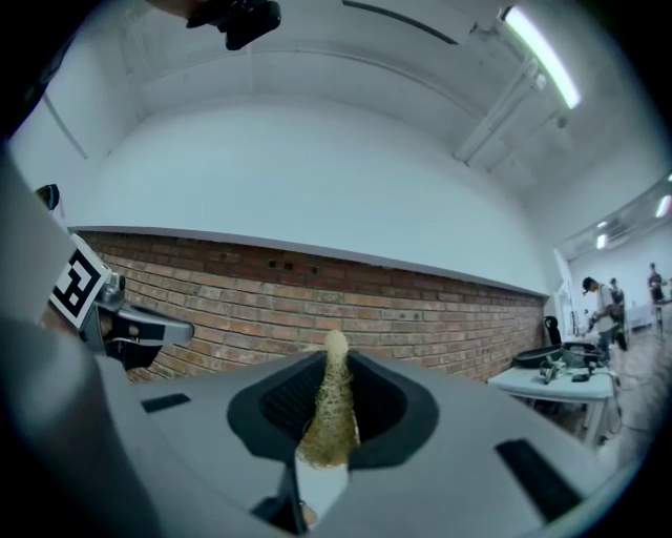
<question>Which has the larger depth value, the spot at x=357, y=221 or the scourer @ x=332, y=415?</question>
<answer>the spot at x=357, y=221</answer>
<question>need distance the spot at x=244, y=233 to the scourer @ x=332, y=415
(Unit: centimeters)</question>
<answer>approximately 64.3 cm</answer>
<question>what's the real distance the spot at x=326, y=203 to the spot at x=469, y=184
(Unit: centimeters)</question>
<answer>approximately 143.9 cm</answer>
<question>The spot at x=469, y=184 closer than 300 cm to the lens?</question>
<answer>yes</answer>
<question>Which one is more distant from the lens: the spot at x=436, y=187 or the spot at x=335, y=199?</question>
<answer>the spot at x=436, y=187</answer>
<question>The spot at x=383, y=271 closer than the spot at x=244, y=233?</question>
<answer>no</answer>
